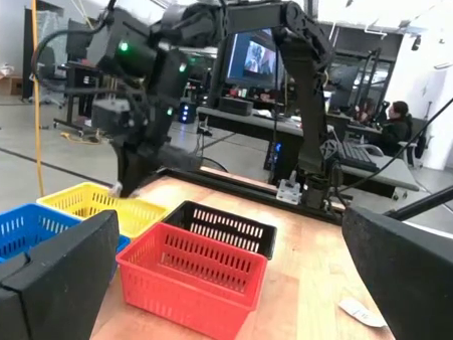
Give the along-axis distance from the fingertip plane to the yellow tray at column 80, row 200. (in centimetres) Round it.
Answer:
36 cm
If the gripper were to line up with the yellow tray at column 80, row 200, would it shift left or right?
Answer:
left
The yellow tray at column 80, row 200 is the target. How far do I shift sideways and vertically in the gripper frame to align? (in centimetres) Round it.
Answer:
20 cm left and 18 cm down
